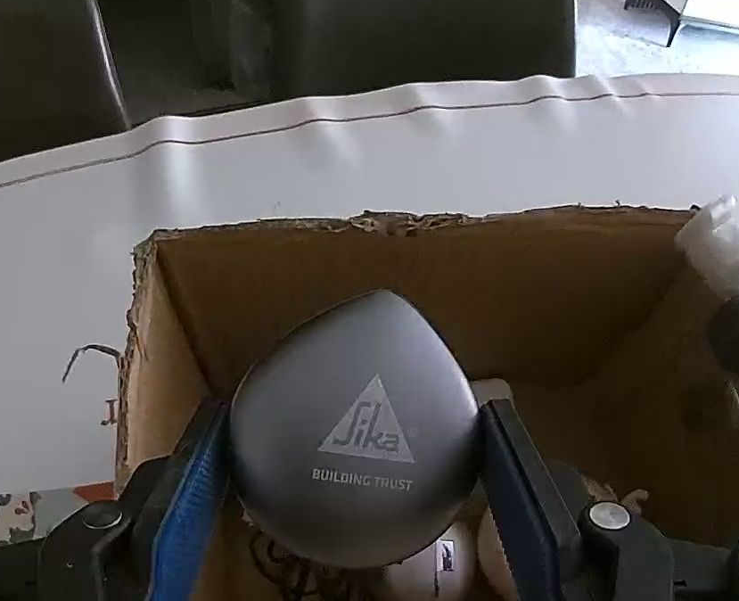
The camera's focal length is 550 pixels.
[request] Range to the point at (486, 550) (centimetres)? Just the number.
[reply] 23.3
[request] Would you say the point at (55, 82) is behind the point at (496, 562), depth-wise, from the camera's view? (yes/no)
[reply] Yes.
[request] Between the point at (496, 562) and the point at (69, 39), how far is it (centimetres)? Just the number.
[reply] 50.5
[request] Work out whether the point at (69, 39) or the point at (617, 317) is the more distant one.
[reply] point at (69, 39)
[request] How much farther away does the point at (544, 333) sit than the point at (407, 337) (centimetres)? Just the number.
[reply] 14.6
